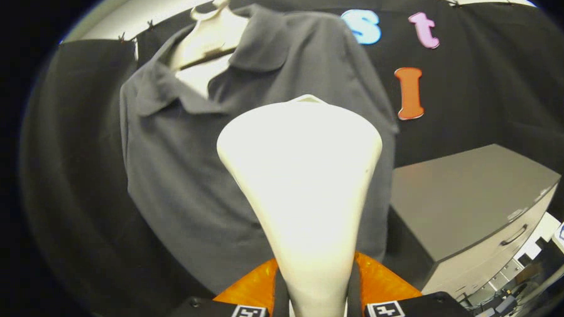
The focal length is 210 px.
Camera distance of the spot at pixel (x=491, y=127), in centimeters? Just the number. 76
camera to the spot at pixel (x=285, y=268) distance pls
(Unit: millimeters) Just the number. 101
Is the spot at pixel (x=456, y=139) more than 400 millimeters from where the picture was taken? yes
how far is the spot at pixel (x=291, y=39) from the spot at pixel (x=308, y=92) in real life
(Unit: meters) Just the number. 0.09
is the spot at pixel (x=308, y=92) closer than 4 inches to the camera no
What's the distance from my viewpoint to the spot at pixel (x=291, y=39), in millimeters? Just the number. 221
